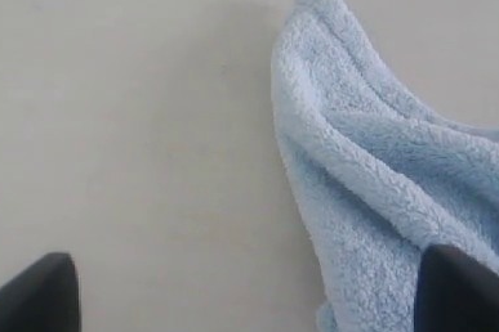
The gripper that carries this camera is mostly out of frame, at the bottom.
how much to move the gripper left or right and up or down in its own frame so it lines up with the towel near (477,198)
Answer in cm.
Move the gripper 10.2 centimeters to the right and 4.8 centimeters down.
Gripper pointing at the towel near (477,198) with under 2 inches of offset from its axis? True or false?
False
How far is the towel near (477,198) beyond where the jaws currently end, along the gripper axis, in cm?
The towel near (477,198) is 16.1 centimeters ahead.
